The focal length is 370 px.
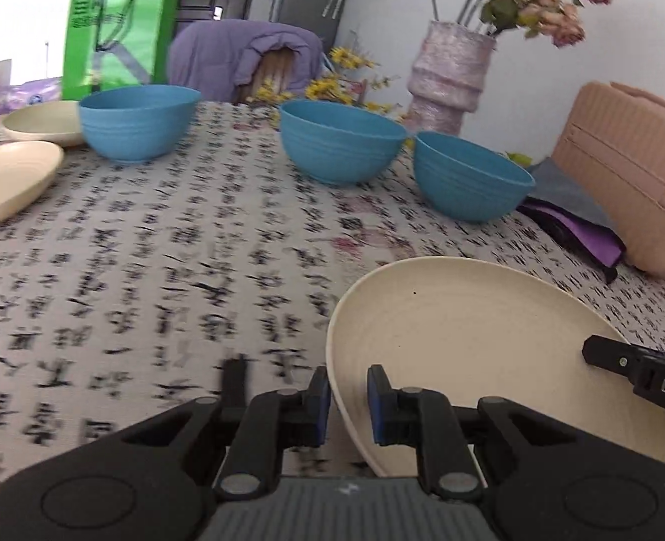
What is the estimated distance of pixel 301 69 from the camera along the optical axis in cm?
104.5

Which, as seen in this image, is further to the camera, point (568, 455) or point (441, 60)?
point (441, 60)

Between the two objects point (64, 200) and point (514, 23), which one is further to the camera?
point (514, 23)

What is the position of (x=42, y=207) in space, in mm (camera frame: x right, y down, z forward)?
(-265, -60, 261)

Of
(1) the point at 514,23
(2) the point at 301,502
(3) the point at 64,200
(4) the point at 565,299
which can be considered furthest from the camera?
(1) the point at 514,23

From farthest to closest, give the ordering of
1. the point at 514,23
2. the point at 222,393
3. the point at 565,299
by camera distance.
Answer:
the point at 514,23 → the point at 565,299 → the point at 222,393

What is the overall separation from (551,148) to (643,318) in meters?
0.563

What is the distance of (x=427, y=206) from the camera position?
1.343ft

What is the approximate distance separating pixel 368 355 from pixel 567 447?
122mm

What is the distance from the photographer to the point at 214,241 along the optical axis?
26.9 cm

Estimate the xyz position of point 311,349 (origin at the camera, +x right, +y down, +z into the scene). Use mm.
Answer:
(-12, 44, 204)

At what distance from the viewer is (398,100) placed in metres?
1.579

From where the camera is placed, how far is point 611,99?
0.427 meters

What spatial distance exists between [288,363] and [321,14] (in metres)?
3.105

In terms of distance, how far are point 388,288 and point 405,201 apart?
8.90 inches

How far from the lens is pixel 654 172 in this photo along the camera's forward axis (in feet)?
1.198

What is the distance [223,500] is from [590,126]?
67.5 cm

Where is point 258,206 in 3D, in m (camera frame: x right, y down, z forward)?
(-0.066, -0.058, 0.327)

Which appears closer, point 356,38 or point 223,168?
point 223,168

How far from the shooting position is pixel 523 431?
7.7 centimetres

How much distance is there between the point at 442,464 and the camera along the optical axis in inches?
2.48

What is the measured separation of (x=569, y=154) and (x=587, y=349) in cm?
49.4

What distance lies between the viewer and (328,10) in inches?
96.89
